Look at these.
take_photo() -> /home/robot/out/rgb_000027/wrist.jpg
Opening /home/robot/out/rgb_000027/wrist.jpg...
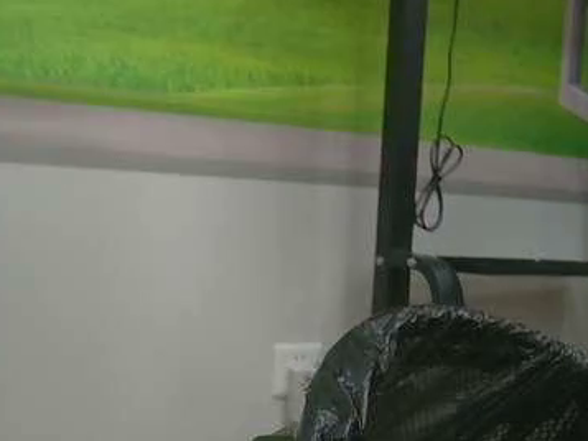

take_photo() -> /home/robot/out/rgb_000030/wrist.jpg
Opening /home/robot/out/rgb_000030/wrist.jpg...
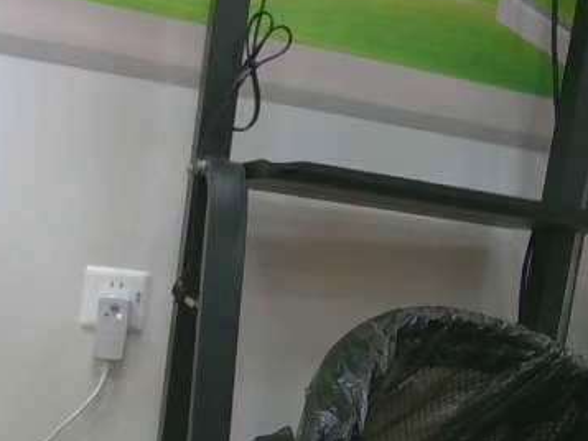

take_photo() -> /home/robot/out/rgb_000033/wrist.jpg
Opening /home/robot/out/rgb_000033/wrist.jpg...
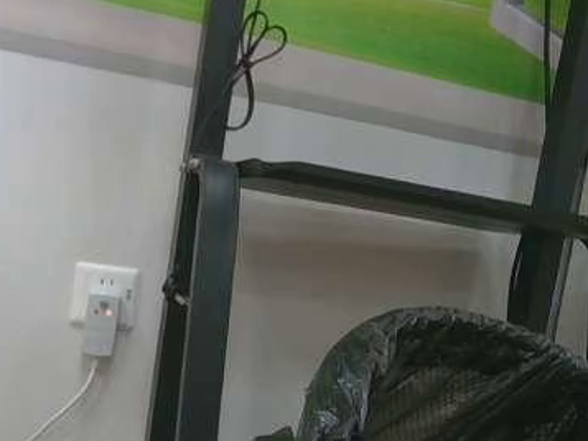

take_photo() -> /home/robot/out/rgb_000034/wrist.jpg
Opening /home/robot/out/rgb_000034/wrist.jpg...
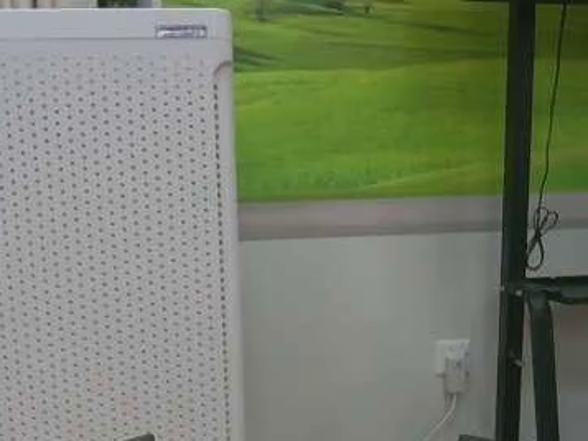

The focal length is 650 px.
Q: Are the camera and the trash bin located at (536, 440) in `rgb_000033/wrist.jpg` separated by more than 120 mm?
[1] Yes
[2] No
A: [1]
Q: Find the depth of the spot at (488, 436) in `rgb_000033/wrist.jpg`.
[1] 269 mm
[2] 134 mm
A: [1]
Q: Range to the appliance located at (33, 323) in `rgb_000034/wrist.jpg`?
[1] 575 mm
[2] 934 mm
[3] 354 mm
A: [2]
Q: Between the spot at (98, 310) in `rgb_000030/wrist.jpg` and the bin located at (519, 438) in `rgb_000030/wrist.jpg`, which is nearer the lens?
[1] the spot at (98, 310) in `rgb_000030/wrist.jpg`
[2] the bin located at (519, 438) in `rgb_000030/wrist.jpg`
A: [2]
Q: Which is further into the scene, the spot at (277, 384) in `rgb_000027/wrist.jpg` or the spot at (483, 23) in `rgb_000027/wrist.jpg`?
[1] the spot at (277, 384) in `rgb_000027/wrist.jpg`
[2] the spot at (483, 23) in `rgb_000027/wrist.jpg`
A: [2]
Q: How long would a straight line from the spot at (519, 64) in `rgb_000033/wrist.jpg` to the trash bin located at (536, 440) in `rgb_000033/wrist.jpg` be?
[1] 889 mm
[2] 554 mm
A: [1]
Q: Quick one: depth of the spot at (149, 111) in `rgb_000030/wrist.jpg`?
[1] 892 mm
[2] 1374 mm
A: [1]
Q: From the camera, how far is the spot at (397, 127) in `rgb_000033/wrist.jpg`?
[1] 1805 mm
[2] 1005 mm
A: [2]
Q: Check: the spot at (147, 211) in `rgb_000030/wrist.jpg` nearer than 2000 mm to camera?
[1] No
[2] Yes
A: [2]
